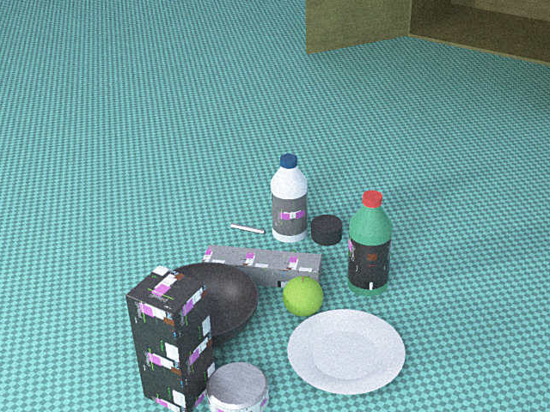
Prompt: Depth reading at the can at pixel (x=237, y=389)?
Response: 100.4 cm

Prompt: How far are the box at pixel (x=267, y=263) and the plate at pixel (x=346, y=351) from each other?
Response: 20.7 cm

Prompt: Give the depth of the bottle at pixel (x=369, y=247) relative to the camera.
Response: 114.8 cm

Prompt: Can you measure the point at (x=343, y=270) to the bottle at pixel (x=369, y=247)?
Response: 12.6 cm

Prompt: What distance is the plate at pixel (x=346, y=351) from the camera at?
Response: 109.9 cm

Prompt: Please estimate how far the point at (x=457, y=21) lies from the can at pixel (x=237, y=389).
Response: 156.0 cm

